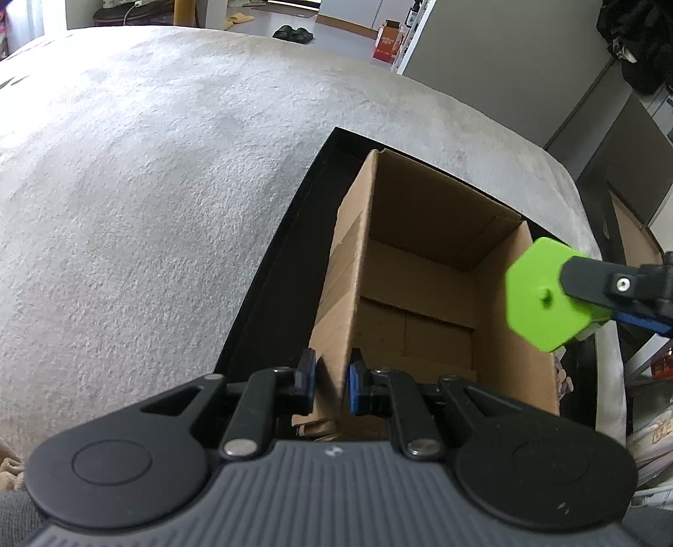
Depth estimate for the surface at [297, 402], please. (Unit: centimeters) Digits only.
9.7

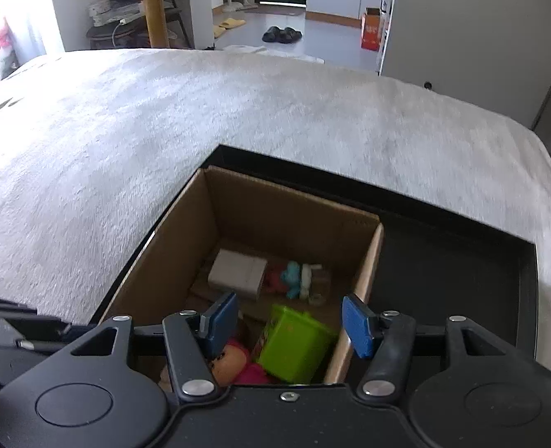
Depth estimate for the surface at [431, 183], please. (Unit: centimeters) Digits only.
38.2

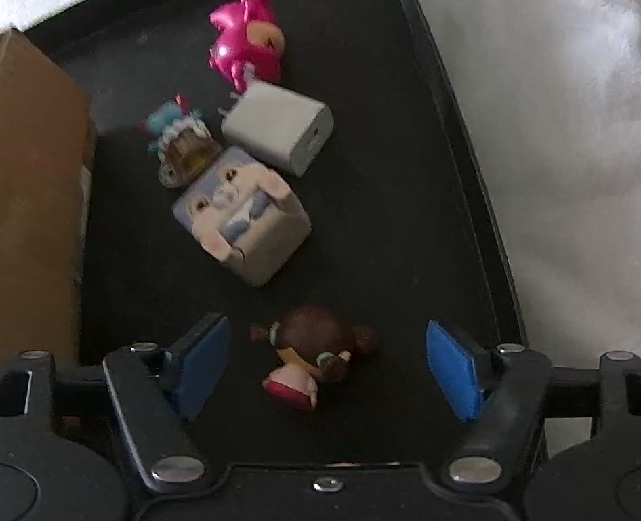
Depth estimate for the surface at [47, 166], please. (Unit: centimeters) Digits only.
21.6

